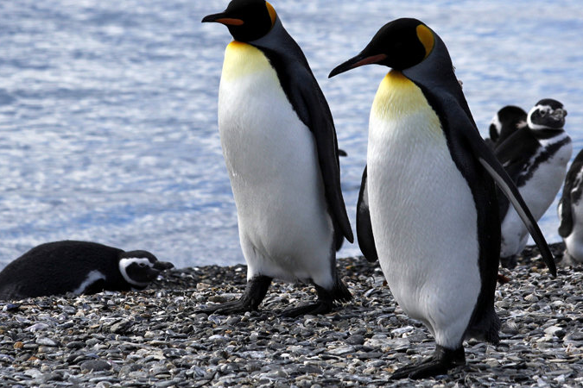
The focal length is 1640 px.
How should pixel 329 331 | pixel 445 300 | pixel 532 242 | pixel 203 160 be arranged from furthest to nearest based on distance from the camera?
pixel 203 160 → pixel 532 242 → pixel 329 331 → pixel 445 300

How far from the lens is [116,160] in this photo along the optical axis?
22138mm

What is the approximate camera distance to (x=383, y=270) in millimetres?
6631

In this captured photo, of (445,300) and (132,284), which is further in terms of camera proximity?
(132,284)

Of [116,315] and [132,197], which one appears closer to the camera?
[116,315]

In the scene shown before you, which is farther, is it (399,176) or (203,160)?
(203,160)

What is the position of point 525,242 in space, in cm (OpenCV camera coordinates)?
(180, 38, 1262)

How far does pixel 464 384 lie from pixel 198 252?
31.9ft

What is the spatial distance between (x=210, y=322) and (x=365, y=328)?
0.80m

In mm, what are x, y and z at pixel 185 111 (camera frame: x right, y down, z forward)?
(-1942, -1508, 30000)

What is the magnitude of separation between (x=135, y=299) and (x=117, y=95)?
24080 mm

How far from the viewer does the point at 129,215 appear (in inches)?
702

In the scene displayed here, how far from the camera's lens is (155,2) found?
62140 millimetres

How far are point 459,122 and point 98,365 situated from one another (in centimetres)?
171

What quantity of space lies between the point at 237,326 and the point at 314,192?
750 millimetres

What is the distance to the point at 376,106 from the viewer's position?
629 cm

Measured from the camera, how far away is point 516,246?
40.2ft

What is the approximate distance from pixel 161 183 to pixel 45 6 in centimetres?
3669

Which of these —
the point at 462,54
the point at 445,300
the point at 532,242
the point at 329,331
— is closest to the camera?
the point at 445,300

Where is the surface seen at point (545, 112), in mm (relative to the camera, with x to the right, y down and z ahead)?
(1959, -630, 12629)

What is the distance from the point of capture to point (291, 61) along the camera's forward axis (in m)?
7.93

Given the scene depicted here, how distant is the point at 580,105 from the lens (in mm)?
31905

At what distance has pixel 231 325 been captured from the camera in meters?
7.81
